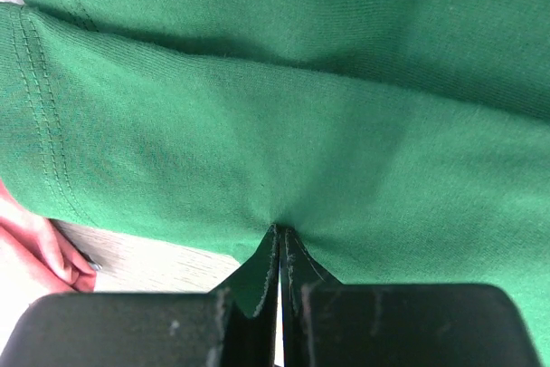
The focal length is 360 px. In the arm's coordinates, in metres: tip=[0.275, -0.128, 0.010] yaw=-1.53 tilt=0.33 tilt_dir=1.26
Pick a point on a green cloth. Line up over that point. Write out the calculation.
Green cloth: at (386, 114)
Where the gripper would land: (282, 234)
Offset right in the picture ~ 0.031 m
Offset up in the picture ~ 0.065 m
Picture right, in the arm's axes = (cos(yaw), sin(yaw)) = (cos(-1.53), sin(-1.53)) = (0.041, -0.999)
Picture up, in the arm's axes = (-sin(yaw), cos(yaw)) = (0.999, 0.041)
Move = offset right * picture right + offset up * picture up = 0.031 * (0.041, -0.999) + 0.065 * (0.999, 0.041) = (0.066, -0.028) m
Goal = tip + move = (0.275, -0.128) + (0.066, -0.028) = (0.341, -0.156) m
Distance to move = sqrt(0.066**2 + (-0.028)**2) = 0.072 m
Lined up to begin with (within 0.02 m)? 0.072 >= 0.02, so no
